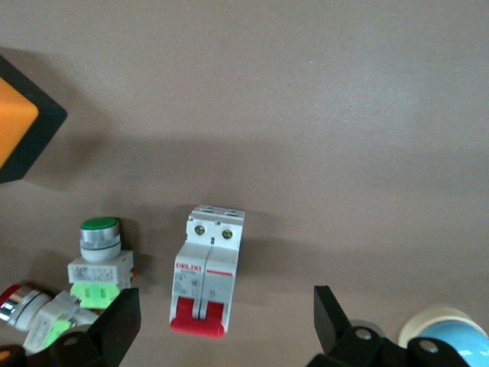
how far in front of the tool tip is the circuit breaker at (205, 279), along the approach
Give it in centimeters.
1.0 centimeters more.
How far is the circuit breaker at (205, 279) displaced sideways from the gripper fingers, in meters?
My estimate is 0.013 meters left.
